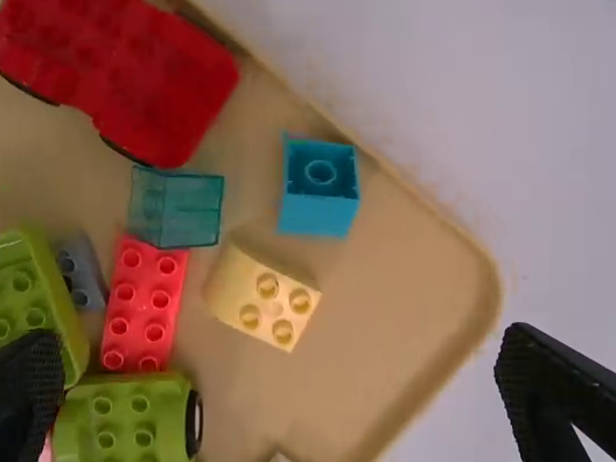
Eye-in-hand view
Q1. In the camera's image, would moving the paler yellow studded block located at (252, 295) straight to the right head it toward the car located at (74, 36)?
A1. no

Q2. Is pulling the paler yellow studded block located at (252, 295) to the right in the photo a way to move it away from the car located at (74, 36)?
A2. yes

